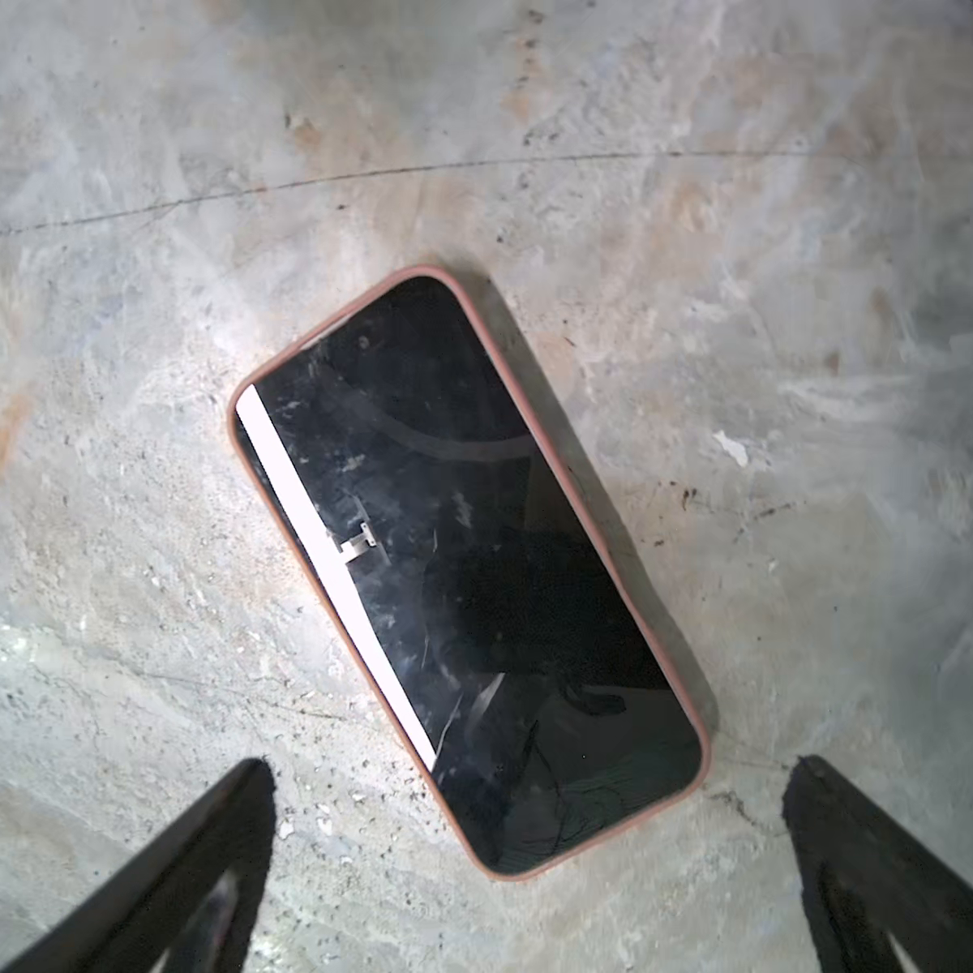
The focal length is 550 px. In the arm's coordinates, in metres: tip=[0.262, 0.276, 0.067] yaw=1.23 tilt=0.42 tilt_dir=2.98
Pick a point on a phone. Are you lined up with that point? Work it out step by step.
Phone: pixel (483, 590)
Where the gripper would land: (534, 666)
Offset right in the image: about -0.013 m
Offset up in the image: about 0.020 m
Image right, in the arm's axes = (cos(yaw), sin(yaw)) = (cos(1.23), sin(1.23)) = (0.334, 0.942)
Image up, in the arm's axes = (-sin(yaw), cos(yaw)) = (-0.942, 0.334)
Move = offset right * image right + offset up * image up = -0.013 * (0.334, 0.942) + 0.020 * (-0.942, 0.334) = (-0.023, -0.006) m
Target = tip + move = (0.262, 0.276) + (-0.023, -0.006) = (0.239, 0.270) m
Distance to move = sqrt((-0.023)^2 + (-0.006)^2) = 0.024 m
Lined up (within 0.02 m)? 0.024 >= 0.02, so no
